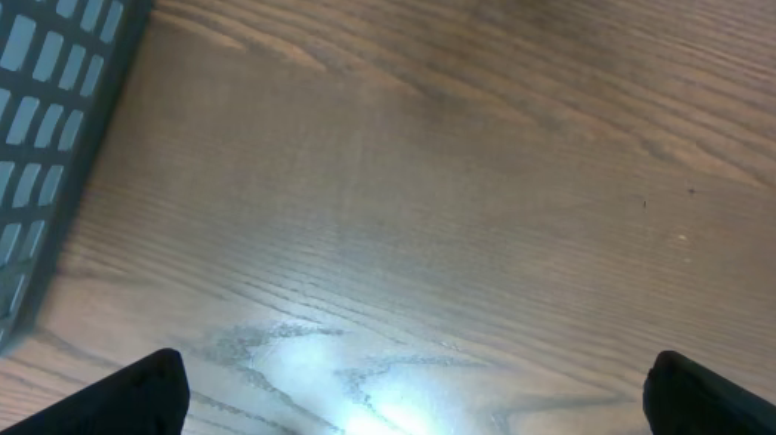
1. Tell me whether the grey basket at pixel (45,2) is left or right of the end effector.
Left.
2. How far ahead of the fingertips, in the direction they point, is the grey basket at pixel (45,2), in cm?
About 18.7 centimetres.
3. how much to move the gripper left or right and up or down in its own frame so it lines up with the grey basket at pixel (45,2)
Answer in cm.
Left 18.5 centimetres, then up 6.0 centimetres.
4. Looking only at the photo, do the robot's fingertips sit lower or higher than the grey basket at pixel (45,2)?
Lower.
